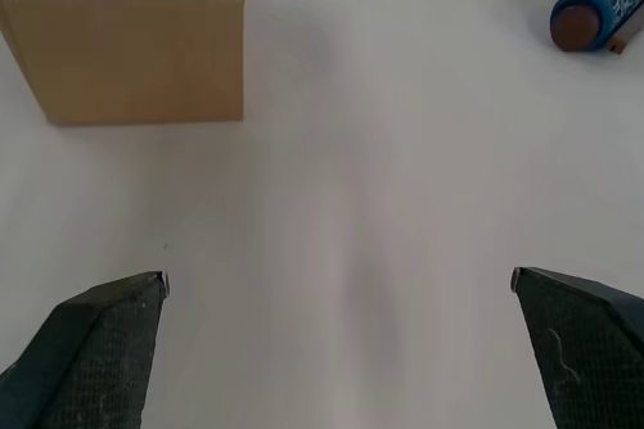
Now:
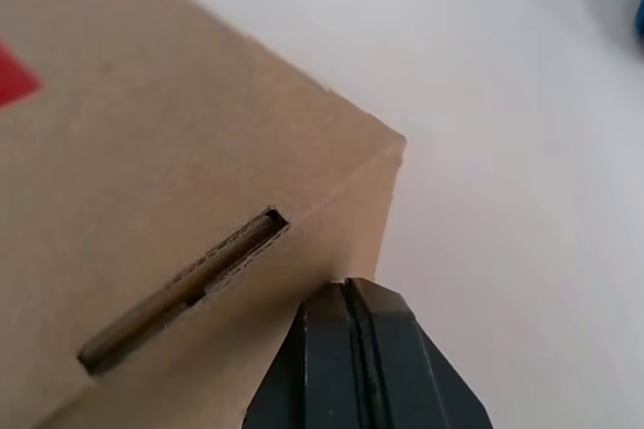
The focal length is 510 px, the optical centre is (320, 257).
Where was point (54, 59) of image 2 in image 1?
out of view
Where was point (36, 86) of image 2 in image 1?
out of view
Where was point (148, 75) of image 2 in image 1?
out of view
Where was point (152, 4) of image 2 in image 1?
out of view
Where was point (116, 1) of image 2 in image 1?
out of view
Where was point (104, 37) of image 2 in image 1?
out of view
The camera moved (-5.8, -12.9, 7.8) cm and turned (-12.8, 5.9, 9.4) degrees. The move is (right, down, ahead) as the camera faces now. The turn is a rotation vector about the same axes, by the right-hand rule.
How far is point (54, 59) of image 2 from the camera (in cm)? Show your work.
Match in image 1: out of view, so can't triangulate
Depth ≈ 9.2 cm
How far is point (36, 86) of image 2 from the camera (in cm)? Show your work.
Match in image 1: out of view, so can't triangulate
Depth ≈ 8.8 cm
